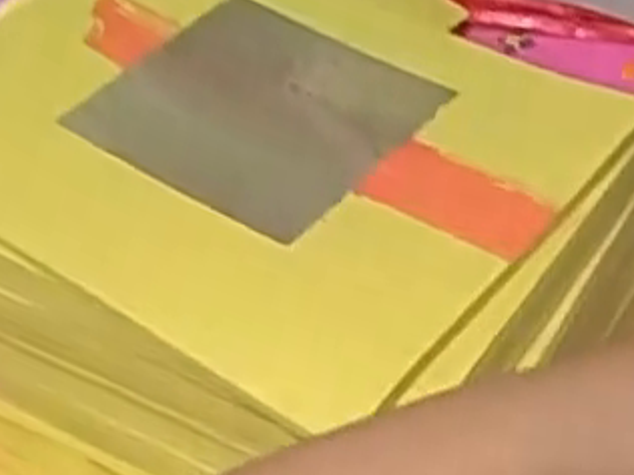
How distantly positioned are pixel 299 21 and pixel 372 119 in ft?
0.163

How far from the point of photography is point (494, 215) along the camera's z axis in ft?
1.319

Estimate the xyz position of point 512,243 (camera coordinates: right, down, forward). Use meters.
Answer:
(0.062, 0.002, 0.406)

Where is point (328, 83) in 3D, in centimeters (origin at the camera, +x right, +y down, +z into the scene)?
(0.4, -5.7, 47.3)

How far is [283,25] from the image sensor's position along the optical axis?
0.481 meters

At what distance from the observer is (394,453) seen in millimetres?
285

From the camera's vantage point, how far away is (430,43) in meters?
0.449

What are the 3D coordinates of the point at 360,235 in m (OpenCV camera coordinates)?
(0.013, -0.001, 0.398)

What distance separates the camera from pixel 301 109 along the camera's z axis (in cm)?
47.6

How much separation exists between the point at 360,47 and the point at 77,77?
103mm

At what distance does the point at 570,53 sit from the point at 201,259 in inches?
17.27

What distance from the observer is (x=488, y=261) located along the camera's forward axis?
380 mm

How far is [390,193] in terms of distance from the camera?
0.405 meters

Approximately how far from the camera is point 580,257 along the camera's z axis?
0.399m

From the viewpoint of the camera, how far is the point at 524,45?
79.9 centimetres
